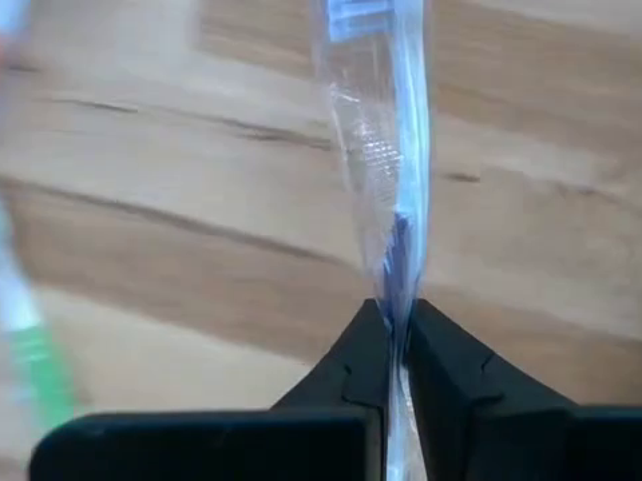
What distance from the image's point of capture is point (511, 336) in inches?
5.72

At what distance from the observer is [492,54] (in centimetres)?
12.4

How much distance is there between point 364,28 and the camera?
5.07 inches

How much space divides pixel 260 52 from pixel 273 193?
0.146 ft

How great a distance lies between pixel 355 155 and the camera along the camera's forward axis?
0.139m

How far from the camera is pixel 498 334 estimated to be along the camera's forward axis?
0.480 feet

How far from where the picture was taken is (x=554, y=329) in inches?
5.58

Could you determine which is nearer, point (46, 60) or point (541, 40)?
point (541, 40)

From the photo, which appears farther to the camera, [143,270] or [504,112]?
[143,270]

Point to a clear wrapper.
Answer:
(379,134)

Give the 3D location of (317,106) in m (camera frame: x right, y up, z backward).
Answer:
(-0.001, 0.043, -0.138)

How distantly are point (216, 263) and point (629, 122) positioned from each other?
0.143m

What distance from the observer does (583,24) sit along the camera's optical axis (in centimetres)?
11.7

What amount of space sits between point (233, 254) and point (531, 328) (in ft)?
0.354

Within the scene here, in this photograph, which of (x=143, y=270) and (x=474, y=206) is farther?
(x=143, y=270)

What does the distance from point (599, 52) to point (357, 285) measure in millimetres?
104

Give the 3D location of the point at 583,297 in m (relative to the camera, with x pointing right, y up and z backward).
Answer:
(0.088, -0.019, -0.137)

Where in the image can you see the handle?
(395, 261)

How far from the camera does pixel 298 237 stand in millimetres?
151
